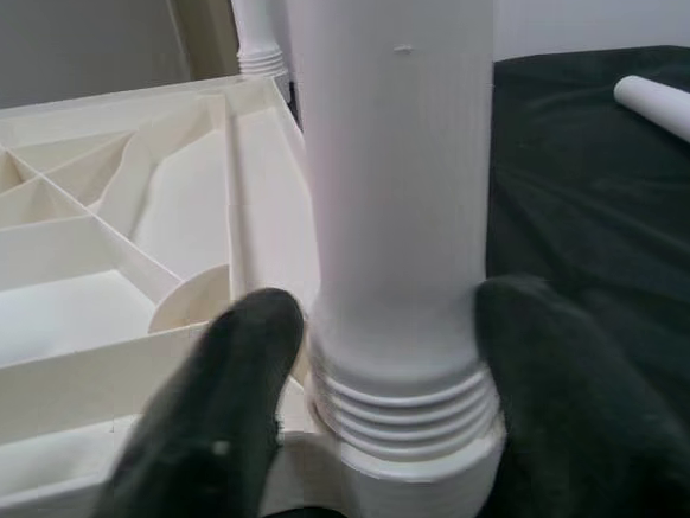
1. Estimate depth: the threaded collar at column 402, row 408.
9.4 cm
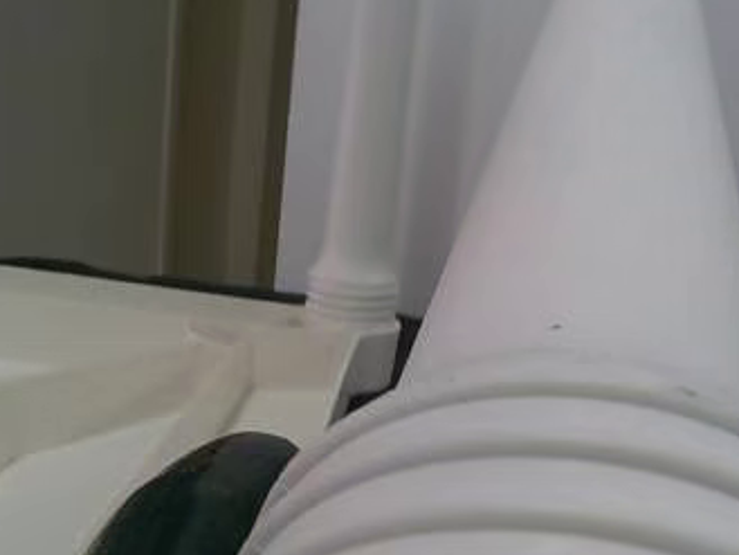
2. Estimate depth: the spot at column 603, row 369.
6.2 cm
